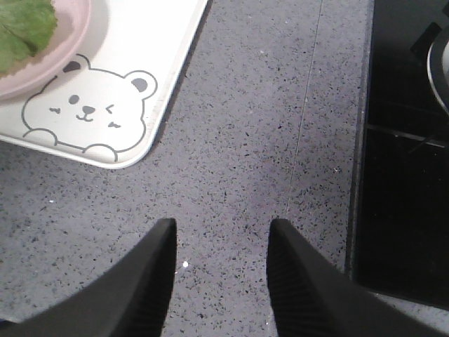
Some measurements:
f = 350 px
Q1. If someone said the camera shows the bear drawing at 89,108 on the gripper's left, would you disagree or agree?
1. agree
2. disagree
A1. 1

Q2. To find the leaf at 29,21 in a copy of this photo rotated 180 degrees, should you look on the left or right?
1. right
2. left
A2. 1

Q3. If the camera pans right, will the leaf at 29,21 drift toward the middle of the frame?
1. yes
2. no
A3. 2

